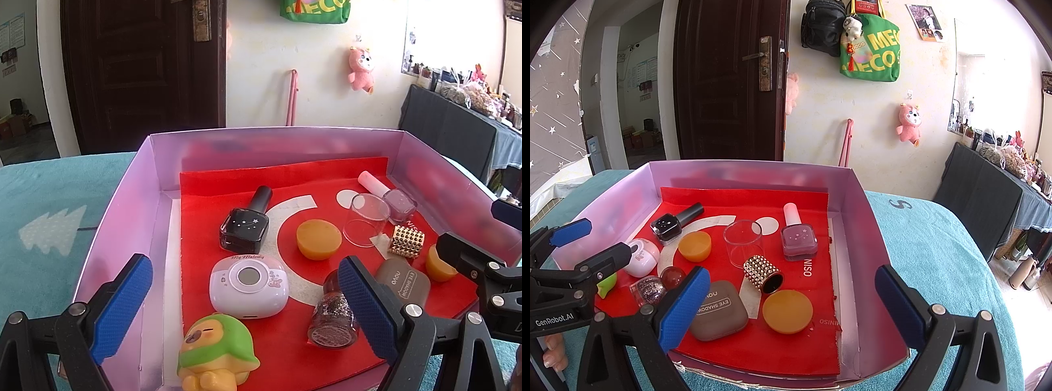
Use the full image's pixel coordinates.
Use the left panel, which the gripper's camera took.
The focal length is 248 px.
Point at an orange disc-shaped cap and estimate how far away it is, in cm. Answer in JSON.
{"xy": [318, 240], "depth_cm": 18.2}
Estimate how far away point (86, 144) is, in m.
1.073
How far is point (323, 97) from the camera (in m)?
1.164
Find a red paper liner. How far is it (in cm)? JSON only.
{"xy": [286, 370], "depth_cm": 11.3}
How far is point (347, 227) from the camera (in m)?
0.205
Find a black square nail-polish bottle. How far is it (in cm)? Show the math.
Position in the image: (246, 228)
Endpoints: (230, 212), (268, 225)
Size in pixels = √((268 - 230)² + (225 - 212)²) = 40 px
Real size ≈ 3.3 cm
Depth = focal length · real size / size in pixels = 248 · 3.3 / 40 = 20.5 cm
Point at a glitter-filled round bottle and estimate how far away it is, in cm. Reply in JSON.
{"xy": [329, 314], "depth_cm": 11.9}
